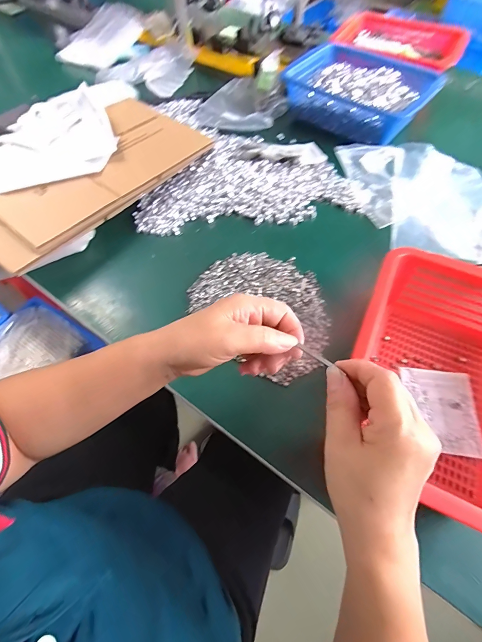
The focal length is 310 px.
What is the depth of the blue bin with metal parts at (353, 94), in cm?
71.9
